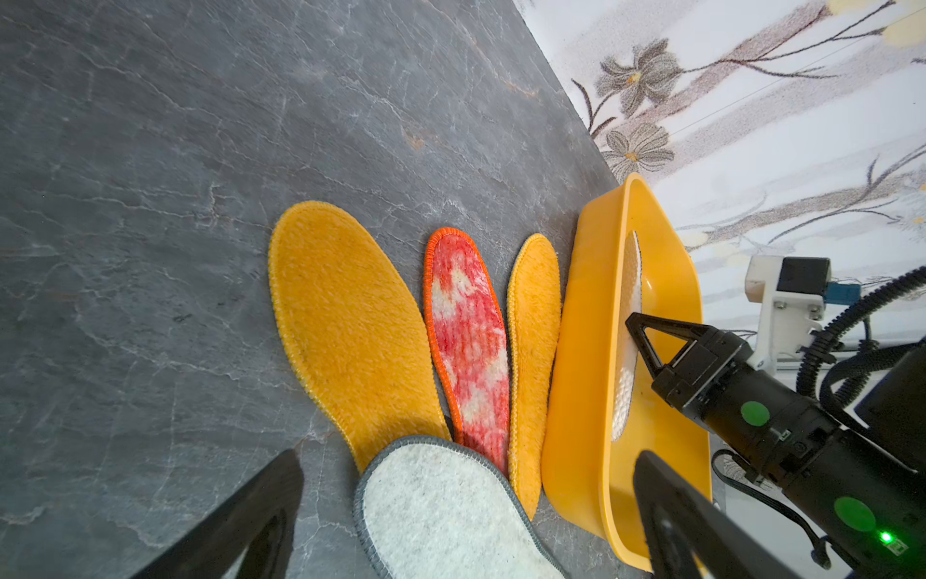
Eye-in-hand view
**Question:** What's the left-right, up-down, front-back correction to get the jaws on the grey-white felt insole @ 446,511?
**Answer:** left by 15 millimeters; down by 109 millimeters; forward by 52 millimeters

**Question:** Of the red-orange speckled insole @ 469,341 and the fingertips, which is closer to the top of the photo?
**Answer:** the red-orange speckled insole @ 469,341

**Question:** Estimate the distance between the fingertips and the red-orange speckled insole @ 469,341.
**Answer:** about 146 millimeters

